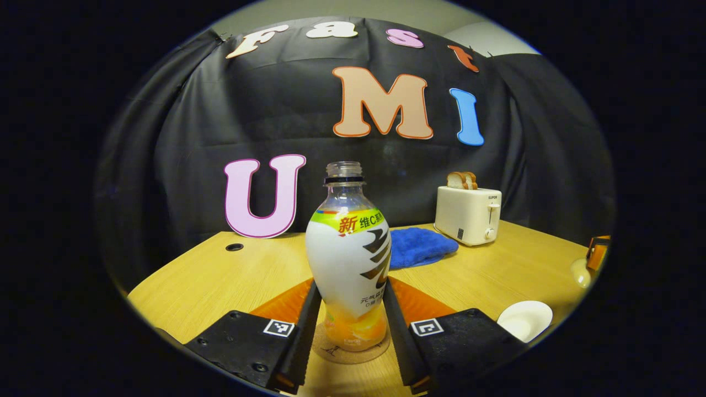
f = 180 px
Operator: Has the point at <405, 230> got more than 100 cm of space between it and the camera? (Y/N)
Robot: N.
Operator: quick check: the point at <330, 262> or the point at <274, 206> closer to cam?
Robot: point at <330, 262>
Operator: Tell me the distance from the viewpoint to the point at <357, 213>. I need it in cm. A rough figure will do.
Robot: 10
